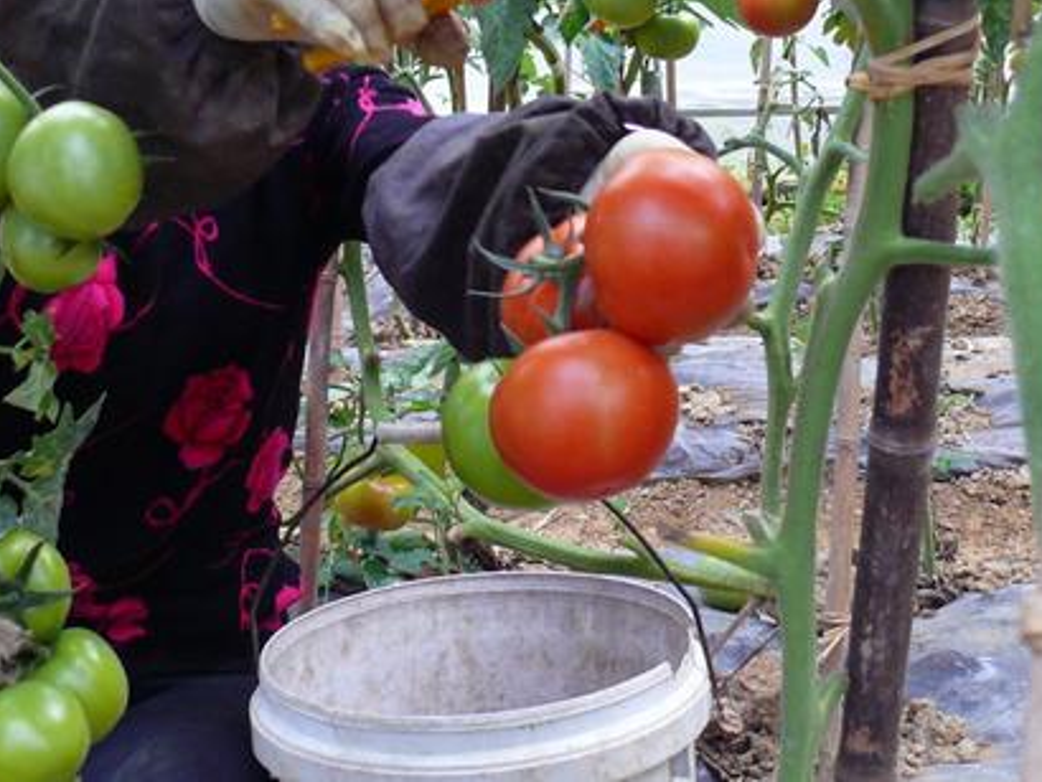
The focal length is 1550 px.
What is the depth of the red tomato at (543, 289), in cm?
80.4
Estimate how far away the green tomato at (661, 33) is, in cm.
146.9
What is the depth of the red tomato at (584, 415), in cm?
68.5
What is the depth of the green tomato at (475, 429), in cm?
81.1
